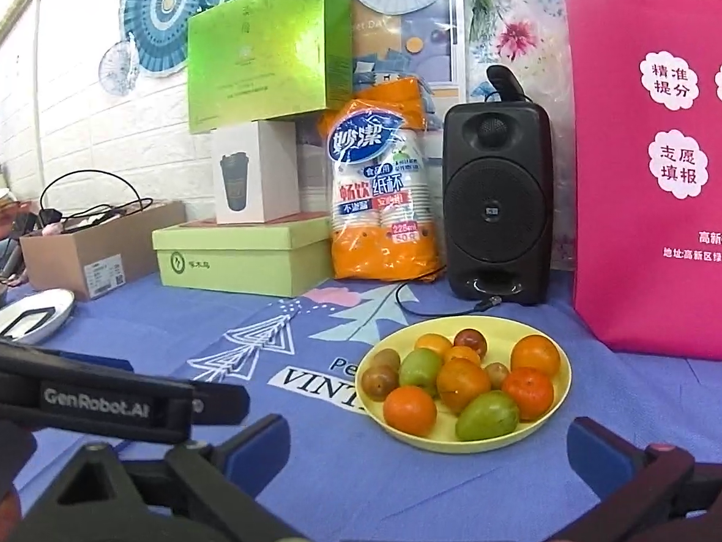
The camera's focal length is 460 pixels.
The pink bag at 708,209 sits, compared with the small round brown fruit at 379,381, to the right in the photo.
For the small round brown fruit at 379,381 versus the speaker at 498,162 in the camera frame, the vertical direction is down.
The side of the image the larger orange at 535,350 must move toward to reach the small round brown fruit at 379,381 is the left.
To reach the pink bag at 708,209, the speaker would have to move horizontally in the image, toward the right.
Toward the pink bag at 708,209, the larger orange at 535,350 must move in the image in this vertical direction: up.
